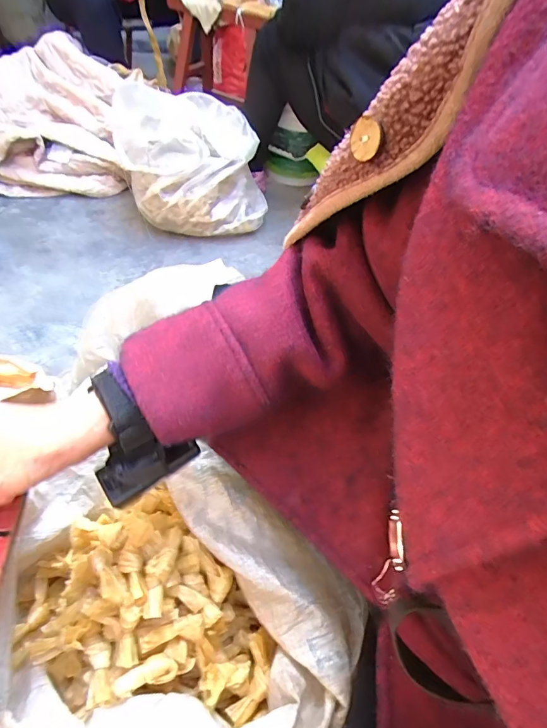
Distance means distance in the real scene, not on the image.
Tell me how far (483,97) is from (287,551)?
36.1cm

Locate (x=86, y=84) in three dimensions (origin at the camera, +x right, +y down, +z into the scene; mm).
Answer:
(-559, -837, 1217)

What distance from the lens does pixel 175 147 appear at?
106.5cm

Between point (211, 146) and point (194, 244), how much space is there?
10.61 inches

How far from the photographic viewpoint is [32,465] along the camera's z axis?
23.3 cm

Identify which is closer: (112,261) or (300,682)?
(300,682)

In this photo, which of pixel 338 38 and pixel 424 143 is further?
pixel 338 38

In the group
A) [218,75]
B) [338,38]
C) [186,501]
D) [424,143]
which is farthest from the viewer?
[218,75]

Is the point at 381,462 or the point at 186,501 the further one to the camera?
the point at 186,501

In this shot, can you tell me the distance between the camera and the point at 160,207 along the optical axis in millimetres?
1076

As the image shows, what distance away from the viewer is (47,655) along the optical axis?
0.328 metres

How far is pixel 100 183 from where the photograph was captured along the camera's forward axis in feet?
4.014

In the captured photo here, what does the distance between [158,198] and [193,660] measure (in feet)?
3.384

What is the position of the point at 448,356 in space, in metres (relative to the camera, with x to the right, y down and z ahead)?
(0.068, -0.003, 0.156)

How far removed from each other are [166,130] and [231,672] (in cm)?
112.5

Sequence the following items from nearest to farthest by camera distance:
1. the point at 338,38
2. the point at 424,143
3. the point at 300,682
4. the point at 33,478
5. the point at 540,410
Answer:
the point at 540,410 → the point at 424,143 → the point at 33,478 → the point at 300,682 → the point at 338,38

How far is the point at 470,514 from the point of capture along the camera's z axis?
0.145 meters

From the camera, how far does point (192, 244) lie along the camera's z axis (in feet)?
3.651

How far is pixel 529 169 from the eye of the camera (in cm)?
11.6

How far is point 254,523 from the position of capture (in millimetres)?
377

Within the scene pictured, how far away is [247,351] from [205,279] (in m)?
0.191

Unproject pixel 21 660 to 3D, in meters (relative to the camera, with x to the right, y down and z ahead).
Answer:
(-0.222, 0.262, 0.358)

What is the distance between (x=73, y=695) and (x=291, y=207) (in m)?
1.229
